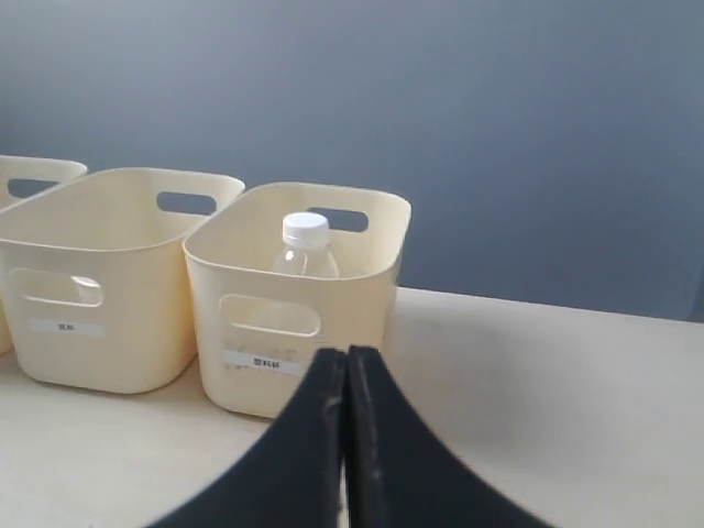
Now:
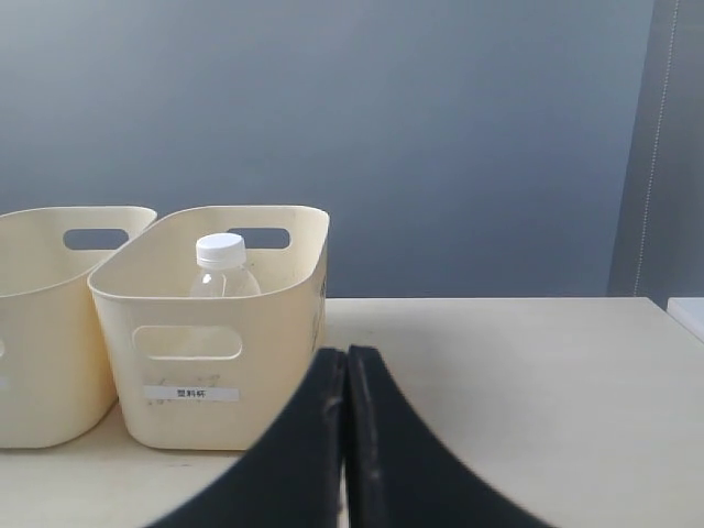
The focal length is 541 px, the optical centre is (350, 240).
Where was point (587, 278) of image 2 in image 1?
[672, 298]
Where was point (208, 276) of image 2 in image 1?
[291, 253]
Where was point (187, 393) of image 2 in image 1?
[263, 363]
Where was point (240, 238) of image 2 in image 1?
[324, 219]
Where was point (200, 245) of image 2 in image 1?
[287, 223]
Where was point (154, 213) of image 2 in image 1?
[242, 184]
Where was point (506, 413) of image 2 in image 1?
[574, 428]
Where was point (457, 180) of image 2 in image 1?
[542, 181]
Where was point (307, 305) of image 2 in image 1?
[383, 294]
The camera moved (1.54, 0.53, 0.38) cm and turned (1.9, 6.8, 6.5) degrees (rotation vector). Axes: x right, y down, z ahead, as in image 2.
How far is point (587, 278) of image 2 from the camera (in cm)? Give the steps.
Match in image 1: (672, 298)
Lens distortion: small
With the camera's turn undone = (672, 298) rotated by (-1.9, -6.8, -6.5) degrees = (596, 281)
Parallax in x = 596 - 587 = 9 px, too small to triangulate
Estimated depth ≈ 104.5 cm
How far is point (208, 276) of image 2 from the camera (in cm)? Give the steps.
Match in image 1: (291, 253)
Lens distortion: small
With the camera's turn undone = (291, 253) rotated by (-1.9, -6.8, -6.5) degrees = (228, 282)
Parallax in x = 228 - 208 = 20 px
Pixels from centre = 228 - 350 = -122 px
Depth = (focal length · move right - pixels from centre · move ahead) / parallax = (541 · 1.54 - (-122) · 0.38) / 20 = (833.14 - (-46.36)) / 20 = 879.5 / 20 = 44.0 cm
